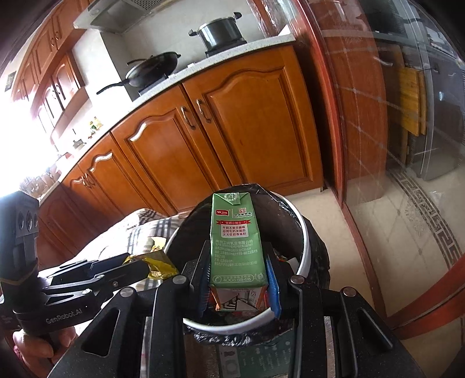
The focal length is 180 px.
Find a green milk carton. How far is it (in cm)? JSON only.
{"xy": [237, 241], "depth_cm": 11.2}
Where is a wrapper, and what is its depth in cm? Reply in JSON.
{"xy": [158, 263], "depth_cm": 15.9}
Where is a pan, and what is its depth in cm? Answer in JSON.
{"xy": [154, 70], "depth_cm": 68.1}
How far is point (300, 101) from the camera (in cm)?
59.1
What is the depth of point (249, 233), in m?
0.118
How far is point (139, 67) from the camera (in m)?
0.632
